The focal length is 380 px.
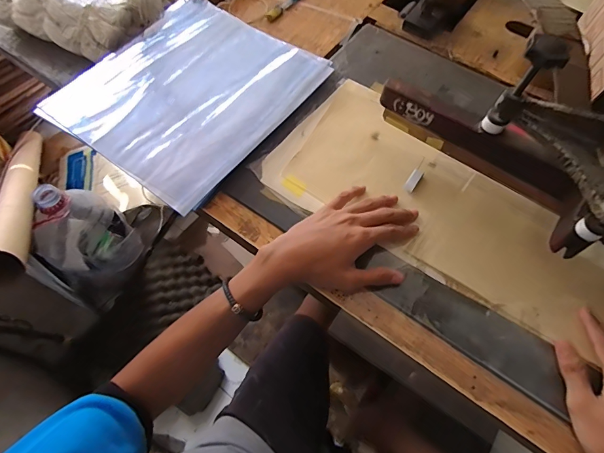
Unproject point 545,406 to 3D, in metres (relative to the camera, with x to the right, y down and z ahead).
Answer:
(0.233, 0.173, 0.371)

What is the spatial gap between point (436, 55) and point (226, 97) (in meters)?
0.334

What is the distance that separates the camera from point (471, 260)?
1.438ft

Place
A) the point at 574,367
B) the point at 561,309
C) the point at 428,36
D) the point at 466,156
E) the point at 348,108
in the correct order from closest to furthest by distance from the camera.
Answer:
the point at 574,367
the point at 561,309
the point at 466,156
the point at 348,108
the point at 428,36

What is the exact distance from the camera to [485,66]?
604mm

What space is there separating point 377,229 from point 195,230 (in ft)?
3.652

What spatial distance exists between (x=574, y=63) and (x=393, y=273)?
29.7cm

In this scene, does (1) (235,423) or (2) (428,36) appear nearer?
(1) (235,423)

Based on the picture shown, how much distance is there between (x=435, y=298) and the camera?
41.2cm

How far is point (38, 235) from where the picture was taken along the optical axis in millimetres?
1125

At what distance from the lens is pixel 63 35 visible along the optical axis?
0.565 meters

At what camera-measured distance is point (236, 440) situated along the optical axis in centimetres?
54.3

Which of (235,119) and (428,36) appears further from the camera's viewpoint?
(428,36)

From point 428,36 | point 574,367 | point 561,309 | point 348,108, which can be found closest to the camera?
point 574,367

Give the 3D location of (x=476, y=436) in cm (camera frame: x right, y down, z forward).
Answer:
(49.6, 59.9, 109.8)

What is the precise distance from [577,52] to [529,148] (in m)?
0.134

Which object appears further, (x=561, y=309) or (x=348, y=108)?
(x=348, y=108)

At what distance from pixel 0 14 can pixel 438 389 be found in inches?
49.96

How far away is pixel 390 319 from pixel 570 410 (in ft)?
0.579

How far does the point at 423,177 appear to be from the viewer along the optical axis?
0.483 meters

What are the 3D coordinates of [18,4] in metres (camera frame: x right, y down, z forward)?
(-0.436, -0.341, 0.571)

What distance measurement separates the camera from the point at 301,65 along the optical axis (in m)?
0.554

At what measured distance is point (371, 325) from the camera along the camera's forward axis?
402 mm
